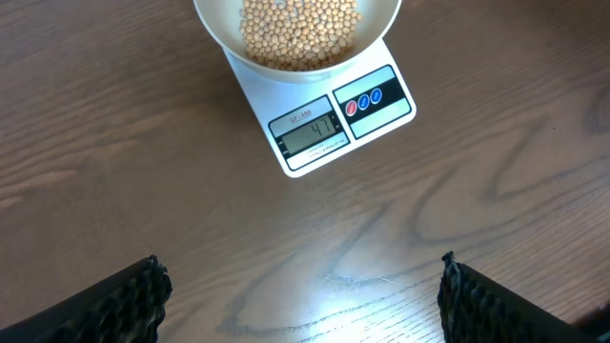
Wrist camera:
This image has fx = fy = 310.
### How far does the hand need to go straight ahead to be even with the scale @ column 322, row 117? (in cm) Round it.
23 cm

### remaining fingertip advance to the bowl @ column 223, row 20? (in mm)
235 mm

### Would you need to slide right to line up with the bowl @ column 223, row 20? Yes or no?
no

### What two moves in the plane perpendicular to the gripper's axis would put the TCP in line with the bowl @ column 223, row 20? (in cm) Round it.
7 cm to the left, 7 cm up

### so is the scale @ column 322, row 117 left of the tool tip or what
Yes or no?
no

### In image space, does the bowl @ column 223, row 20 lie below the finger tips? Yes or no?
no

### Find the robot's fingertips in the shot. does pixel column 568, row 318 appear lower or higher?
lower

